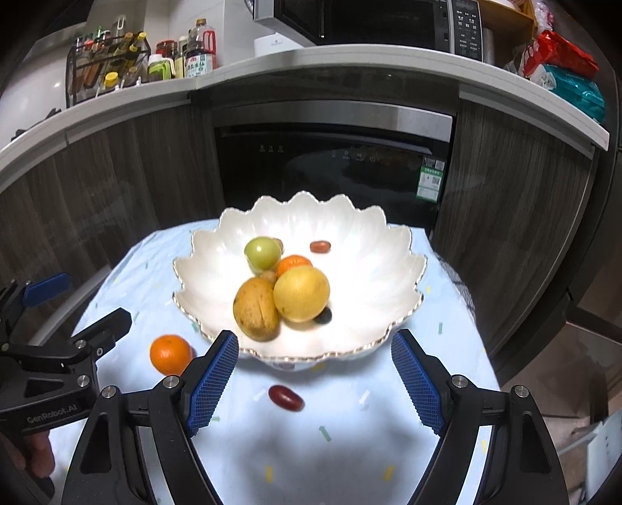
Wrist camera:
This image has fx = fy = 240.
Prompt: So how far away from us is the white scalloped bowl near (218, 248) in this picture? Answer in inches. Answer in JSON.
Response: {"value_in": 12.2}

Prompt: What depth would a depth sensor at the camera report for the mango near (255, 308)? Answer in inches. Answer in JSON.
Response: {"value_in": 9.1}

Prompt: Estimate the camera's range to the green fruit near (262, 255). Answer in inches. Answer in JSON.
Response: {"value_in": 11.5}

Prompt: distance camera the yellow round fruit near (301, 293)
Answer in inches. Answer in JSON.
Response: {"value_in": 8.7}

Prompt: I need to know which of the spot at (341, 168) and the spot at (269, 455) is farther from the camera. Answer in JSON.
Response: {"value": "spot at (341, 168)"}

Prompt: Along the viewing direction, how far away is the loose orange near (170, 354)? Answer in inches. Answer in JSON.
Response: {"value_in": 7.4}

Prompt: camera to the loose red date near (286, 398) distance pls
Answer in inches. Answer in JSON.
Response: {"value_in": 7.2}

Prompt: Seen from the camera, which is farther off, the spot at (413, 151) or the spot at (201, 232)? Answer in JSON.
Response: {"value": "spot at (413, 151)"}

